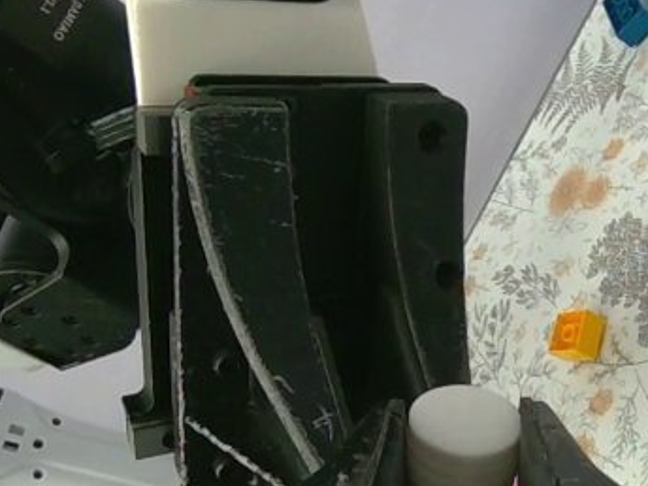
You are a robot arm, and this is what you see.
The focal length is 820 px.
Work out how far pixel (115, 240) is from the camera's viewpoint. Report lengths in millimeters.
298 millimeters

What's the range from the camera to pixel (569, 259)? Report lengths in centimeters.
63.2 centimeters

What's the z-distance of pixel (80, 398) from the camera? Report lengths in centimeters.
83.6 centimeters

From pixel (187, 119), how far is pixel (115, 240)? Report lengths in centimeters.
13.8 centimeters

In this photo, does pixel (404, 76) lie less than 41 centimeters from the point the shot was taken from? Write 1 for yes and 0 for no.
0

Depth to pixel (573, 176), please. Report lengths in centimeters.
67.5 centimeters

